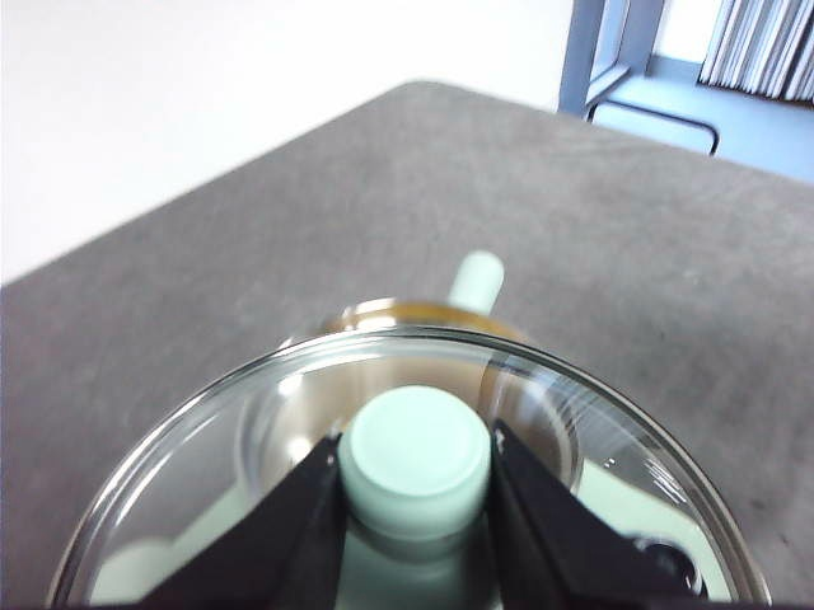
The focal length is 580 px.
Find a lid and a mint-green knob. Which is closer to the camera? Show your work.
Lid: pixel (216, 456), depth: about 16.2 cm
Mint-green knob: pixel (413, 450), depth: about 10.7 cm
Comparison: 10.7 < 16.2
Closer to the camera: mint-green knob
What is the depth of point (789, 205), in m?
0.679
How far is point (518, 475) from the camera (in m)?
0.094
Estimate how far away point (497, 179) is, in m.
0.721
